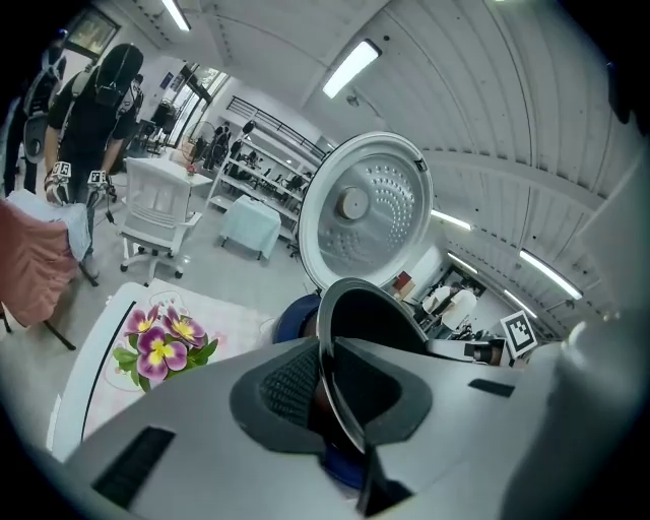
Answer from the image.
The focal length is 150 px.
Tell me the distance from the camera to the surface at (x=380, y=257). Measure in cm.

29.0 cm

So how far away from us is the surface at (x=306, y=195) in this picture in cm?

15.9 cm

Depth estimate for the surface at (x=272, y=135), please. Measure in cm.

241.2 cm

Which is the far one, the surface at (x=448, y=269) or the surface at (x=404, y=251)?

the surface at (x=448, y=269)

